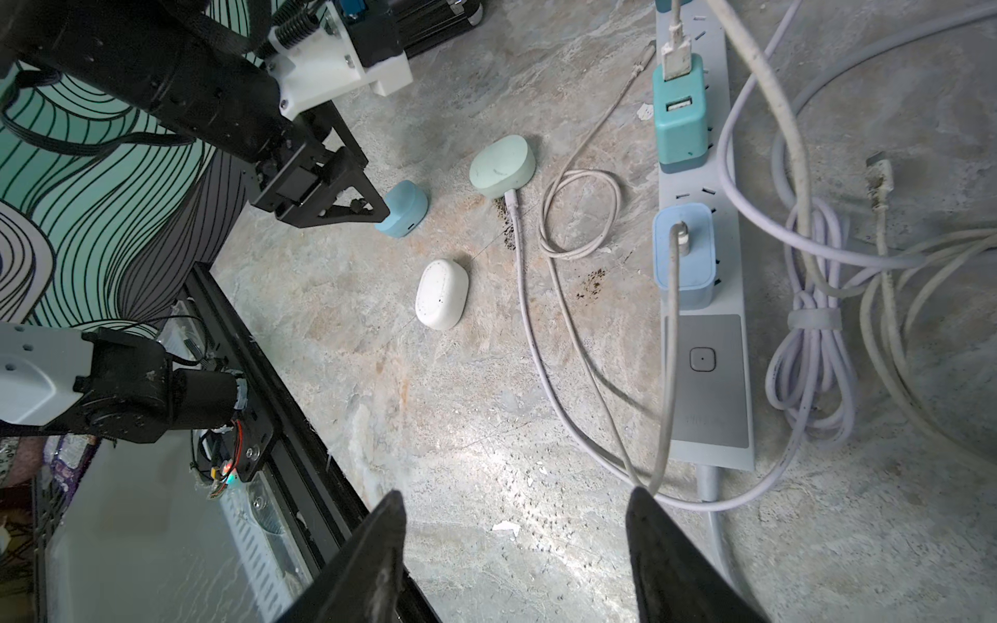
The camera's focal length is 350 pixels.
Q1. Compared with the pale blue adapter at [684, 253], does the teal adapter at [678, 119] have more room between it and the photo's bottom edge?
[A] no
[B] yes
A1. B

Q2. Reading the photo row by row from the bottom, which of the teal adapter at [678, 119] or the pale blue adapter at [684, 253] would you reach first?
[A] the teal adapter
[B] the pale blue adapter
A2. B

